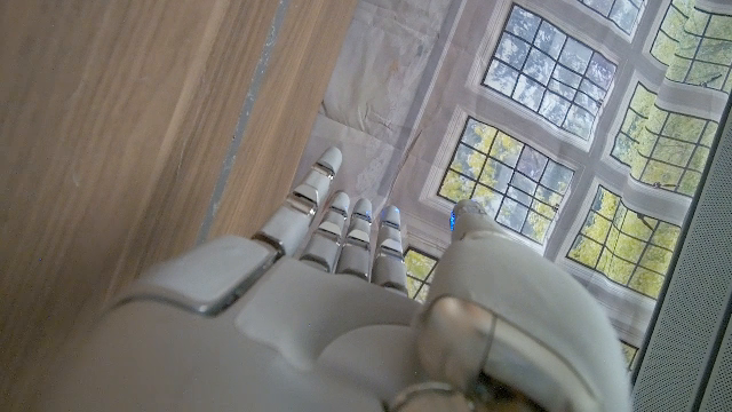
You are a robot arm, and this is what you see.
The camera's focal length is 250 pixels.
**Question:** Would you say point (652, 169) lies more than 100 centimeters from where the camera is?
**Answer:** no

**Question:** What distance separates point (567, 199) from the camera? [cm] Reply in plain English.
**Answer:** The range from the camera to point (567, 199) is 56.3 centimeters.

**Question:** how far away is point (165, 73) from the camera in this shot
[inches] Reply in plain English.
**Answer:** Looking through the camera, point (165, 73) is about 6.4 inches away.

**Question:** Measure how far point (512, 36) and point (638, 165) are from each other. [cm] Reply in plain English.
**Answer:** The distance from point (512, 36) to point (638, 165) is 42.9 centimeters.

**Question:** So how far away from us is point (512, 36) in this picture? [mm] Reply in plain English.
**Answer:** In this image, the depth of point (512, 36) is roughly 528 millimeters.

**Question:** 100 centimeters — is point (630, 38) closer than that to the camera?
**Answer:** yes

